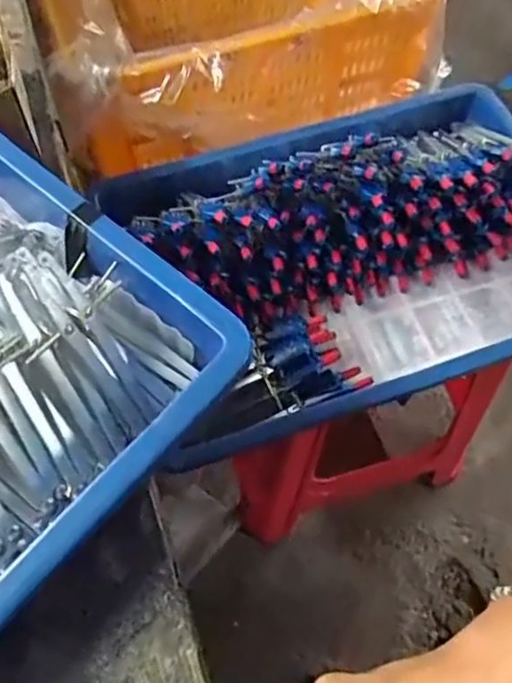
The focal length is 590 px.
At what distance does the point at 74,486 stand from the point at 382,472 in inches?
23.63

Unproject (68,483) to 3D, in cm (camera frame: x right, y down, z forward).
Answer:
(-9.6, 7.2, 30.3)

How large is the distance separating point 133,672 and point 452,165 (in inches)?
18.18

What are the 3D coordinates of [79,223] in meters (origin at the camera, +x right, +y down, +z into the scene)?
(-0.102, -0.068, 0.339)

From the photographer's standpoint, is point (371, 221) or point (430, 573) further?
point (430, 573)

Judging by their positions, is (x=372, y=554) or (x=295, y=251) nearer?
(x=295, y=251)

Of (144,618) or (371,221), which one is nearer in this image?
(144,618)

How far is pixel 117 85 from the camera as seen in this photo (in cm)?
65.3

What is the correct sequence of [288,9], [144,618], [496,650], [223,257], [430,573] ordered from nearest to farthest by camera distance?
[496,650] < [144,618] < [223,257] < [430,573] < [288,9]

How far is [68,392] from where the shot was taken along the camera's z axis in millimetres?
296

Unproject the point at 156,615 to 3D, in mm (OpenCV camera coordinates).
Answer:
(-53, 144, 316)

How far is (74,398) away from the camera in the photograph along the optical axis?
11.76 inches

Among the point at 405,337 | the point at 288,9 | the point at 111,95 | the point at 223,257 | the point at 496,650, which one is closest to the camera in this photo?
the point at 496,650

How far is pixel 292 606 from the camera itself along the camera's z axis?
35.44 inches

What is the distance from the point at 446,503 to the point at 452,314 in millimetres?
472

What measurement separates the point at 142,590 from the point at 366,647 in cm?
68.9

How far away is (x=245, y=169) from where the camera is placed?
1.875ft

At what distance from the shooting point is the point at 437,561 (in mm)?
921

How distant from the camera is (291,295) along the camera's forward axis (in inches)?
21.26

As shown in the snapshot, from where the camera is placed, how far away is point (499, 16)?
3.888ft

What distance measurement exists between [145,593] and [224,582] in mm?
615

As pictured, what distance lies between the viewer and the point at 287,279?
1.751 feet

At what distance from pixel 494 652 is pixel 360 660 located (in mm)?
689
